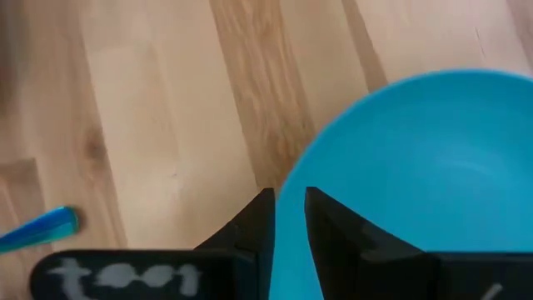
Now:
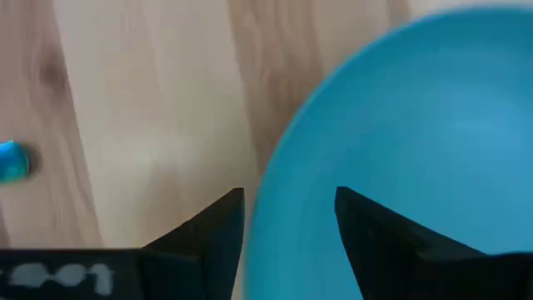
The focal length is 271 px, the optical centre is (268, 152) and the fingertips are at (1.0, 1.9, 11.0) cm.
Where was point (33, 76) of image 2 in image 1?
[79, 152]
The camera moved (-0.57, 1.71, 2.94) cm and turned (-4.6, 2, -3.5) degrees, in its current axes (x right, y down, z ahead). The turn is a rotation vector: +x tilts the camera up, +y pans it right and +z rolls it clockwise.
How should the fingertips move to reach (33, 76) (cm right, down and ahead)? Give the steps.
Same point in image 1: (79, 152)
Lens distortion: small
Corrected for the turn = (79, 152) rotated by (4.6, -2, 3.5) degrees = (65, 118)
Shift in y = 118 − 76 = 42 px
Pixels from centre = 118 − 152 = -34 px
Depth = (focal length × move down − pixels from centre × move ahead) / shift = (271 × 1.71 − (-34) × 2.94) / 42 = (463.41 − (-99.96)) / 42 = 563.37 / 42 = 13.4 cm
Right of the camera ≈ -11.8 cm
Down from the camera ≈ -3.8 cm
Offset = (right, down, depth) − fingertips = (-11.8, -3.8, 13.4) − (1.0, 1.9, 11.0) = (-12.8, -5.7, 2.4) cm
Between the fingers? no
